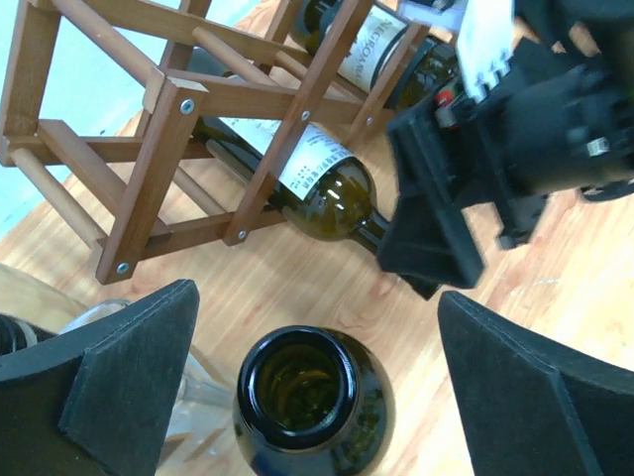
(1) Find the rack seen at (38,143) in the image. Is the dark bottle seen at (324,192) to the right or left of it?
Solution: right
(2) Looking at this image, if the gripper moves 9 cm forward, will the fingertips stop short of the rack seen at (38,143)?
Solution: yes
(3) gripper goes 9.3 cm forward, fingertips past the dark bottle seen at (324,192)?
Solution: no
